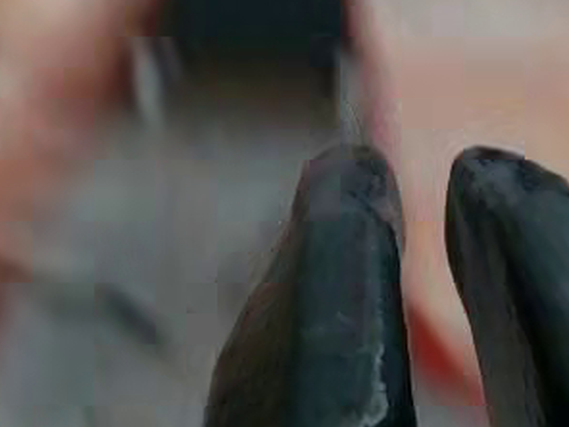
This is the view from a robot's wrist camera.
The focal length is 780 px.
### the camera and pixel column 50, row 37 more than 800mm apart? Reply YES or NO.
NO

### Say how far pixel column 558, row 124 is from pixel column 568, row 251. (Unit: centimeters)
21.1cm

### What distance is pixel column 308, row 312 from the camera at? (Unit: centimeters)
6.5cm

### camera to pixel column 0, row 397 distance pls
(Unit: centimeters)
17.0cm

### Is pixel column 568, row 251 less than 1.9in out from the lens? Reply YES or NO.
NO

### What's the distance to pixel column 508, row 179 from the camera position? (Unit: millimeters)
82mm

